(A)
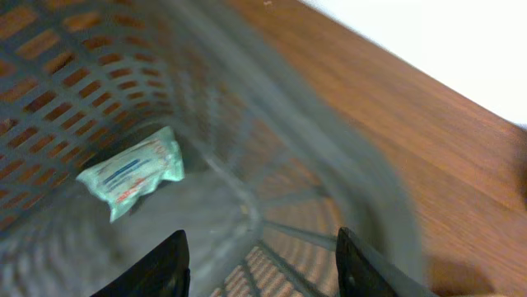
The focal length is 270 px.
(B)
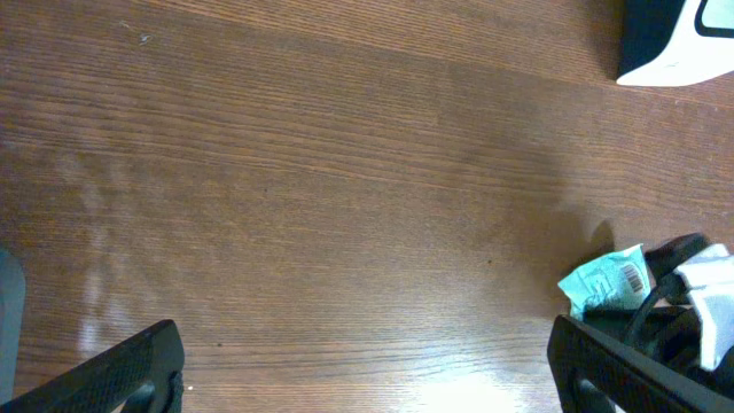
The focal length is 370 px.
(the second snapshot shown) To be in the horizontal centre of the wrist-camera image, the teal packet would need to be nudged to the left.
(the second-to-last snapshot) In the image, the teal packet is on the left.
